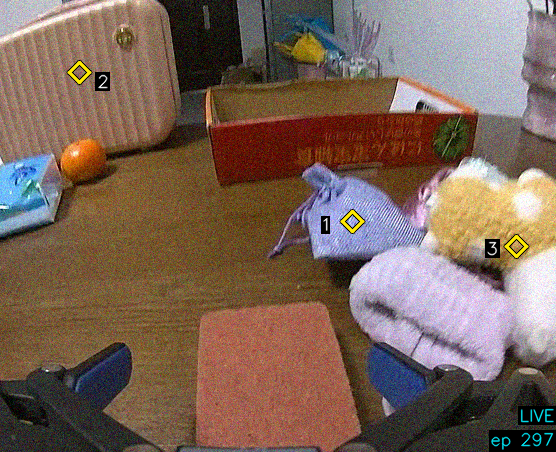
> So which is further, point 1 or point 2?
point 2
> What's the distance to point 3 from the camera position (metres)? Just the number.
0.186
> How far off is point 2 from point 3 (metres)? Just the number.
0.523
